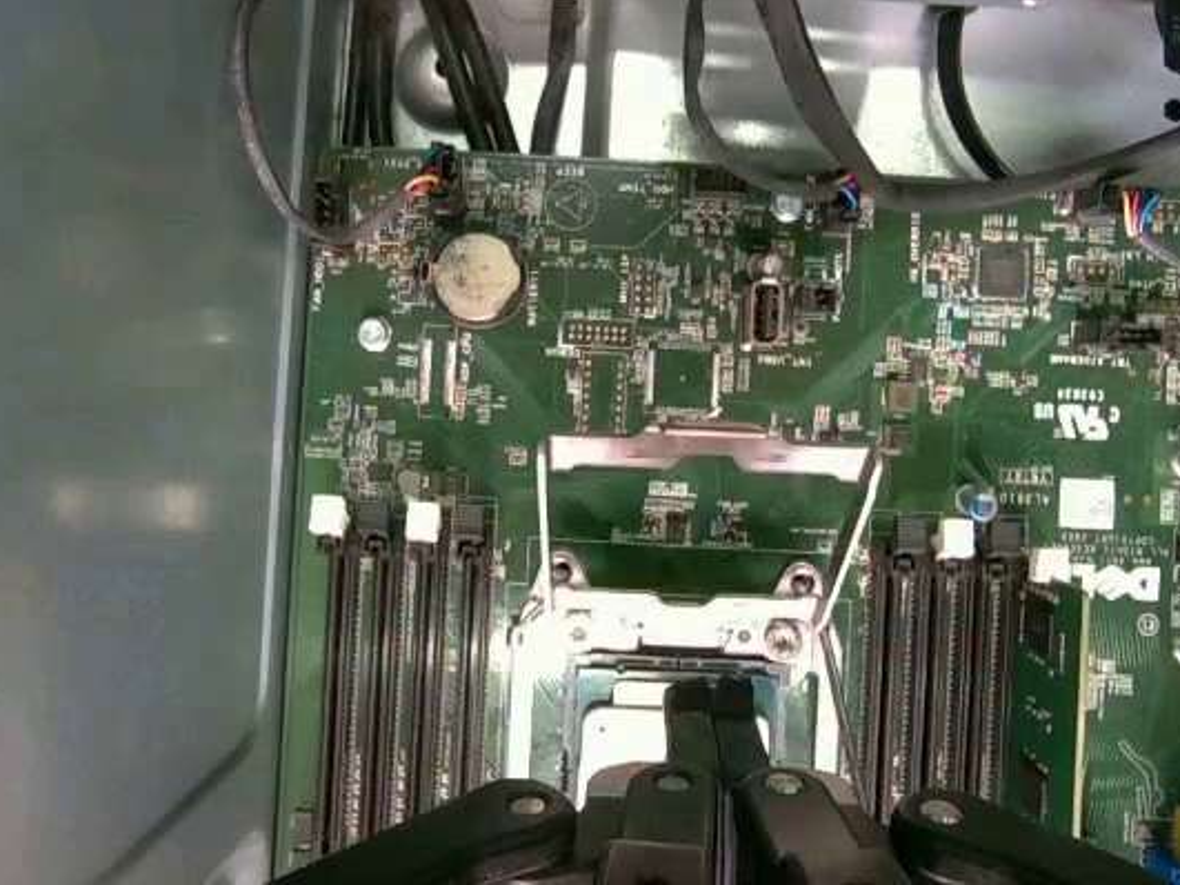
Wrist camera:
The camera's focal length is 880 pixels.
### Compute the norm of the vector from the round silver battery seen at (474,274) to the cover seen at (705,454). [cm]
The distance is about 6.7 cm.

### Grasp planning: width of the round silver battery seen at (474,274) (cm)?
Maybe 2.2 cm.

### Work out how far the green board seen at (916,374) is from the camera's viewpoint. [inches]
Depth: 8.1 in.

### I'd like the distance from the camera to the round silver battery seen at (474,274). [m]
I'd say 0.199 m.

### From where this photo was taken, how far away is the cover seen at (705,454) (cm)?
20.2 cm from the camera.

